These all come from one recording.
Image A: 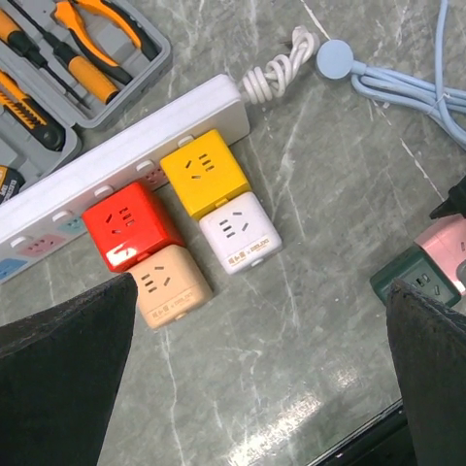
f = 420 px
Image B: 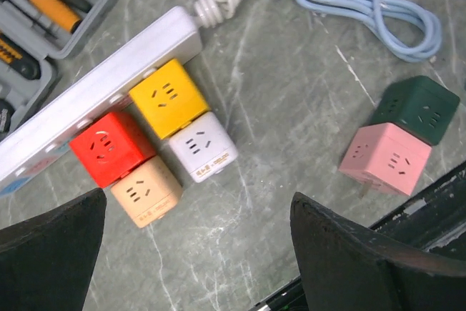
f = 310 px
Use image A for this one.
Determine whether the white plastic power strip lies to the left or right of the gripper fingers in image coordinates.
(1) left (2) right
1
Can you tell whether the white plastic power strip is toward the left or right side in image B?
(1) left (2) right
1
